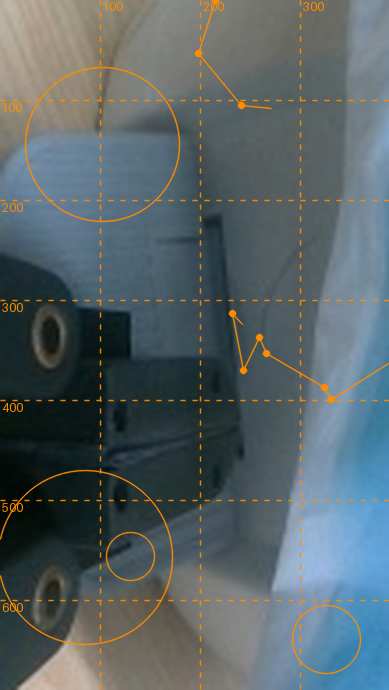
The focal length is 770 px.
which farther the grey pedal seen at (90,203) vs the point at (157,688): The point at (157,688)
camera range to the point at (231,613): 5.3 inches
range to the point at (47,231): 3.6 inches
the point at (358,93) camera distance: 2.4 inches
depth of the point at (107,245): 3.7 inches
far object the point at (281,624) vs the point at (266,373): The point at (266,373)
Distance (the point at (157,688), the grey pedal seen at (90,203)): 4.3 inches
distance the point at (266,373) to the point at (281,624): 1.8 inches
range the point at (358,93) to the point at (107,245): 1.6 inches
